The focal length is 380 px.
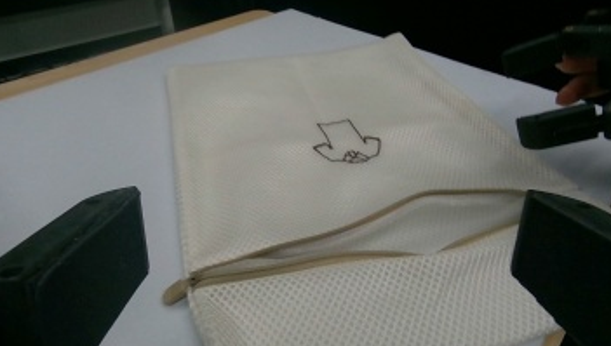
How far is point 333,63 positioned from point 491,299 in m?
0.337

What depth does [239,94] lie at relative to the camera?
0.401 meters

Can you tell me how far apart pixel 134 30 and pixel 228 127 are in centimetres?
155.4

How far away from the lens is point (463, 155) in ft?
1.109

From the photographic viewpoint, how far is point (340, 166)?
31.9 cm

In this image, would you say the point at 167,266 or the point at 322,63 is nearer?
the point at 167,266

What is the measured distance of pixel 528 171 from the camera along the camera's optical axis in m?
0.318

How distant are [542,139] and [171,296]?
0.244m

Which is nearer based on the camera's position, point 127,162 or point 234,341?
point 234,341

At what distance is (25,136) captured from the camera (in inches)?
13.31

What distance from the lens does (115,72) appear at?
44.2 cm

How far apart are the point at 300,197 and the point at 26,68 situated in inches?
63.75

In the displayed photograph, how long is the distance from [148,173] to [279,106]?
0.485ft

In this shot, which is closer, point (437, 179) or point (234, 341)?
point (234, 341)

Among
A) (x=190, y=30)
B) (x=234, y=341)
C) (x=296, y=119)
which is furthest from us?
(x=190, y=30)

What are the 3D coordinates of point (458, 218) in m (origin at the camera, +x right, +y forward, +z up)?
(0.112, 0.279, -0.033)

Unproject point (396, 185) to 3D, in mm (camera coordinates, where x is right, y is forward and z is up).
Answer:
(72, 305, -10)

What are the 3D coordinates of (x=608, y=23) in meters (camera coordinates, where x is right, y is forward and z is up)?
(0.215, 0.277, 0.106)

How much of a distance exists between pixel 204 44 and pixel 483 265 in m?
0.441

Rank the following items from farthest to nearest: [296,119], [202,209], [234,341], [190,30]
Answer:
[190,30] > [296,119] > [202,209] > [234,341]

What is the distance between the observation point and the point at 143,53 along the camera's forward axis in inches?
19.36

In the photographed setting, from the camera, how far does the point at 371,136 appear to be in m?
0.356

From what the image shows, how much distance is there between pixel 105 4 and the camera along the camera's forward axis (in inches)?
59.31
